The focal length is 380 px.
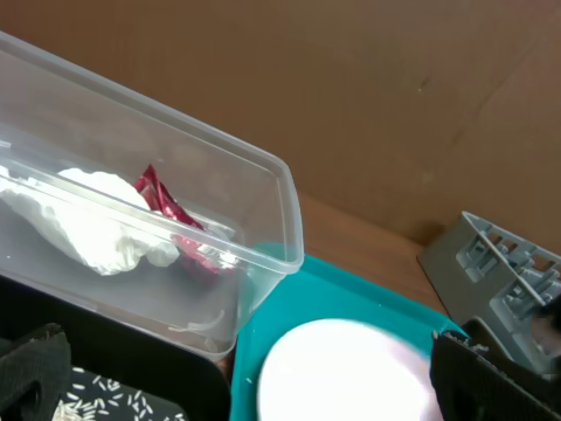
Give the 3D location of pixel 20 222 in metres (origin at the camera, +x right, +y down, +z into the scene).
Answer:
(-0.177, 0.008, 0.245)

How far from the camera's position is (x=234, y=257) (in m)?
0.236

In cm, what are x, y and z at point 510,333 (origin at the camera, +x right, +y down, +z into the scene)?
(26.6, 14.4, 45.8)

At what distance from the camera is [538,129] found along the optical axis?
0.603m

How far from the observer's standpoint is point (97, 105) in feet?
1.171

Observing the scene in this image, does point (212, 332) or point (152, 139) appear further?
point (152, 139)

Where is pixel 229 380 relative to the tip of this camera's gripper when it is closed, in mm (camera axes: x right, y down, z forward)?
(-30, 92, 184)

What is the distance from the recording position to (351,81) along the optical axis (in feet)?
1.821

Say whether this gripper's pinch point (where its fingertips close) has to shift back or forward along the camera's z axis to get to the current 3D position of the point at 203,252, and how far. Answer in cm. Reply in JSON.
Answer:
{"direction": "forward", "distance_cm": 13.9}

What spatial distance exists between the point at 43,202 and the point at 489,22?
0.572 m

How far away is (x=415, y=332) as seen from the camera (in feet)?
1.485

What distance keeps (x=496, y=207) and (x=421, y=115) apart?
8.96 inches

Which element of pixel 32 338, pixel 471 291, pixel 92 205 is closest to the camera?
pixel 32 338

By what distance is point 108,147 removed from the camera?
379 mm

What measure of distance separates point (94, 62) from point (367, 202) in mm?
482

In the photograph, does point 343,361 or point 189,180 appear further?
point 189,180

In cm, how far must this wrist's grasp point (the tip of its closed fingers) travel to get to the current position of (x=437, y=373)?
4.7

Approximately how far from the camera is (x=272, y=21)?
0.511 metres

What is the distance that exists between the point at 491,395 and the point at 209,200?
1.192 ft

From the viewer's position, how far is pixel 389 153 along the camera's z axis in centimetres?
61.6

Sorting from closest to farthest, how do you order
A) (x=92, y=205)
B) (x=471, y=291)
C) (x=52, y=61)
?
(x=92, y=205)
(x=52, y=61)
(x=471, y=291)

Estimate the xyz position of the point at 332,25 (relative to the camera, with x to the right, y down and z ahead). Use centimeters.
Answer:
(6.9, -24.9, 51.6)

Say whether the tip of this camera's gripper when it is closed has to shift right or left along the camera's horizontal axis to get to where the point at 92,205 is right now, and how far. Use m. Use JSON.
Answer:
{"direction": "left", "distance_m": 0.101}

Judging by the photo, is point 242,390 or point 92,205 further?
point 242,390

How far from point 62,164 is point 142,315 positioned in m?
0.204

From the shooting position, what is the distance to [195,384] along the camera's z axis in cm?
23.5

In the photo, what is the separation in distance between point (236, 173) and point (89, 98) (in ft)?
0.528
